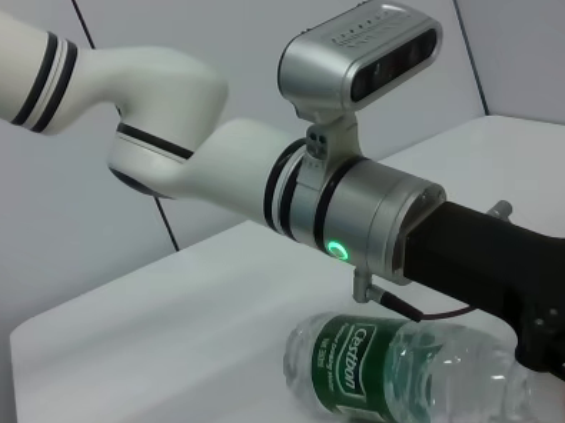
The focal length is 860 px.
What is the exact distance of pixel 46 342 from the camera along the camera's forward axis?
83.4 centimetres

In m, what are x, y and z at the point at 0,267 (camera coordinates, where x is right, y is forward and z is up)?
(-0.295, 0.911, -0.059)

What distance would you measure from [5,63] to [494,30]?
2.018 ft

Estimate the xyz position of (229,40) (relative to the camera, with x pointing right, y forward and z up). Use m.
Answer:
(-0.057, 0.933, 0.186)

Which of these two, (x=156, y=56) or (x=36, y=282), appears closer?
(x=156, y=56)

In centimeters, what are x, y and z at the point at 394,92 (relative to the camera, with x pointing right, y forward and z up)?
(13.0, 100.3, 13.9)

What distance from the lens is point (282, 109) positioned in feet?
3.18

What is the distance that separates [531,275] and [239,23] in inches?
23.77

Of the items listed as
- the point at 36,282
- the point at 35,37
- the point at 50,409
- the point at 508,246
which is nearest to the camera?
the point at 508,246

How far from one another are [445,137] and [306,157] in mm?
570

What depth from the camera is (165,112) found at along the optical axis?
0.53 metres

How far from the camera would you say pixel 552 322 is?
1.237 ft

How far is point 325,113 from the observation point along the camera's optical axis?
42.9 cm

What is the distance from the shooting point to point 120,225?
944 mm

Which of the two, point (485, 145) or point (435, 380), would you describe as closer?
point (435, 380)

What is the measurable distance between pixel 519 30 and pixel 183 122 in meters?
0.51

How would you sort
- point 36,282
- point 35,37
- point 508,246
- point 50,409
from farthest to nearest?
point 36,282 > point 50,409 > point 35,37 > point 508,246

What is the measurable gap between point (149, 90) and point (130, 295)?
0.39 meters

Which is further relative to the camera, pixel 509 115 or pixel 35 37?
pixel 509 115

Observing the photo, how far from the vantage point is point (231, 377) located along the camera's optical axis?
2.093 feet

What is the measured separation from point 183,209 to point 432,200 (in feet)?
1.80

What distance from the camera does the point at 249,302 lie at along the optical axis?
757mm

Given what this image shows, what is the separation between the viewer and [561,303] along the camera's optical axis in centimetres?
38.2
